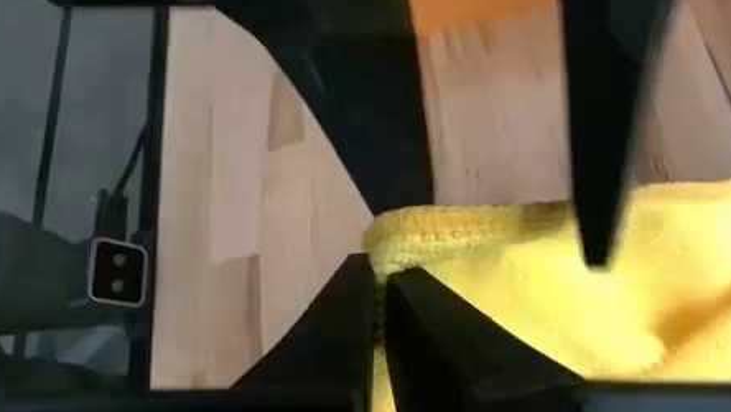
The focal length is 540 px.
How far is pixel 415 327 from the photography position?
76 millimetres

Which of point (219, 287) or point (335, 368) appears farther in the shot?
point (219, 287)

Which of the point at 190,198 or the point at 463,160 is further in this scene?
the point at 190,198

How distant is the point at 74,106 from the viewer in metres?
2.06

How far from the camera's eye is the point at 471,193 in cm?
29.9

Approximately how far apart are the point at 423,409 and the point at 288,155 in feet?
0.99

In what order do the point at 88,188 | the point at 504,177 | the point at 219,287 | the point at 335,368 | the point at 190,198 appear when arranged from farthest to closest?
the point at 88,188
the point at 190,198
the point at 219,287
the point at 504,177
the point at 335,368

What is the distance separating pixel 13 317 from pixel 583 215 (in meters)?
0.88

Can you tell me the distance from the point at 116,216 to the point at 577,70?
1.185ft

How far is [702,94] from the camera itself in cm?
26.2

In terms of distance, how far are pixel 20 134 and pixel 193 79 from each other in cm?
221.6

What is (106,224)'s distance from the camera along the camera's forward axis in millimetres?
372

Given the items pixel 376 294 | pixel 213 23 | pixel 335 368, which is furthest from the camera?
pixel 213 23

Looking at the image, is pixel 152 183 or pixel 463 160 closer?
pixel 463 160

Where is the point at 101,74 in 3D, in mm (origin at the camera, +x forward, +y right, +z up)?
(2035, -1055, 522)

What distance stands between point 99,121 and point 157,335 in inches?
72.77

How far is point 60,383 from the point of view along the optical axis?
0.81 meters

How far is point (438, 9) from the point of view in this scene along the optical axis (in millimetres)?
322

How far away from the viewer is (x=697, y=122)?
0.26 metres

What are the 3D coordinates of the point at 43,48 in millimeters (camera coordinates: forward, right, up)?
(2314, -1479, 722)

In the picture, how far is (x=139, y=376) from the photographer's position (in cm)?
36.5

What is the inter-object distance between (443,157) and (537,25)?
93mm

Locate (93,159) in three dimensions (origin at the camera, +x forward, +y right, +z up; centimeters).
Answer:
(189.7, -100.9, 17.4)
